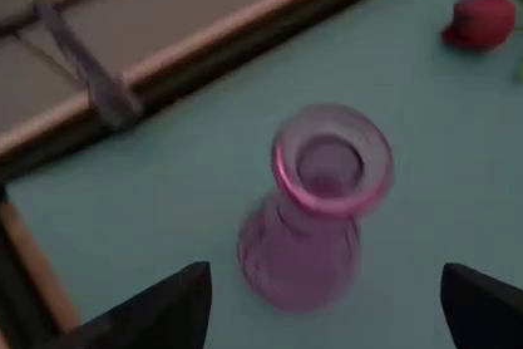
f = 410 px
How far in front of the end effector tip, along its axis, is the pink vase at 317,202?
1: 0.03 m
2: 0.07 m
1
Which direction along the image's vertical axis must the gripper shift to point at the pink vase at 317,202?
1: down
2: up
2
